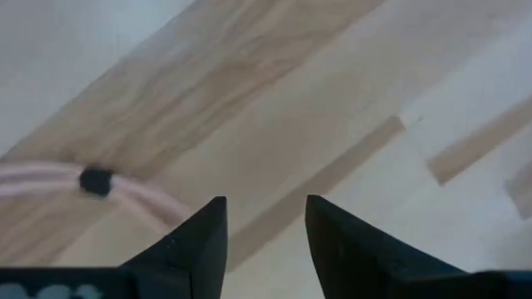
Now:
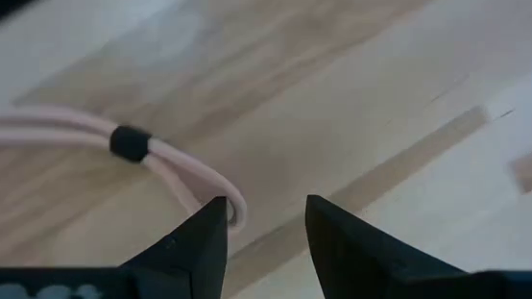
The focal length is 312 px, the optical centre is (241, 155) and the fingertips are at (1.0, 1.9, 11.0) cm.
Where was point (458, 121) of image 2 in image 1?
[377, 132]
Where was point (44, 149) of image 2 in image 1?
[26, 198]
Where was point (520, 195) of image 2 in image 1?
[438, 186]
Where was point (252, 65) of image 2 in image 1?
[191, 106]
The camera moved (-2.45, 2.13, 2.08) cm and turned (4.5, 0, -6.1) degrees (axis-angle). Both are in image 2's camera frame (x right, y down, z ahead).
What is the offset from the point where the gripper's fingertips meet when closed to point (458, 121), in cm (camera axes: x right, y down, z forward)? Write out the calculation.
Same point in image 1: (377, 132)
Lens distortion: small
With the camera's turn undone = (377, 132) rotated by (-4.5, 0, 6.1) degrees = (377, 171)
Parallax in x = 377 - 458 = -81 px
Pixels from centre = 377 - 241 = 136 px
Depth = (focal length * move right - pixels from centre * move ahead) / parallax = (312 * (-2.45) - 136 * 2.08) / (-81) = (-764.4 - 282.88) / (-81) = -1047.28 / (-81) = 12.9 cm
Right of the camera ≈ 9.1 cm
Down from the camera ≈ -1.4 cm
From the fingertips = (right, down, depth) - fingertips = (9.1, -1.4, 12.9) - (1.0, 1.9, 11.0) = (8.1, -3.3, 1.9) cm
Is that point where the fingertips would close? no
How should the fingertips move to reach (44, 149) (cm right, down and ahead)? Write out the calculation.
Same point in image 1: (26, 198)
Lens distortion: small
With the camera's turn undone = (26, 198) rotated by (-4.5, 0, 6.1) degrees = (19, 200)
Parallax in y = 200 - 149 = 51 px
Pixels from centre = 200 - 155 = 45 px
Depth = (focal length * move down - pixels from centre * move ahead) / parallax = (312 * 2.13 - 45 * 2.08) / 51 = (664.56 - 93.6) / 51 = 570.96 / 51 = 11.2 cm
Right of the camera = (x - centre x) * depth / focal length = (44 - 241) * 11.2 / 312 = -7.1 cm
Down from the camera = (y - centre y) * depth / focal length = (149 - 155) * 11.2 / 312 = -0.2 cm
From the fingertips = (right, down, depth) - fingertips = (-7.1, -0.2, 11.2) - (1.0, 1.9, 11.0) = (-8.1, -2.1, 0.2) cm
Is that point where the fingertips would close? no
